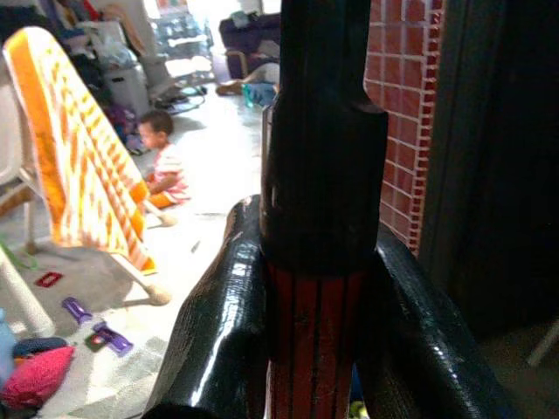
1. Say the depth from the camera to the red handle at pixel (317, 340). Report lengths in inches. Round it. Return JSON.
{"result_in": 3}
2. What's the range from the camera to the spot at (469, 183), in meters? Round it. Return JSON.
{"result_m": 0.66}
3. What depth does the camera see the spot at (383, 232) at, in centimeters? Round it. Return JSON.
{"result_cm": 8}
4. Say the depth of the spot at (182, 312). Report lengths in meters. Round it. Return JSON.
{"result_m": 0.06}
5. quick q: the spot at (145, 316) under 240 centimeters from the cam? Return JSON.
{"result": true}
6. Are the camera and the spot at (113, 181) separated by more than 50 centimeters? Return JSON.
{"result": true}
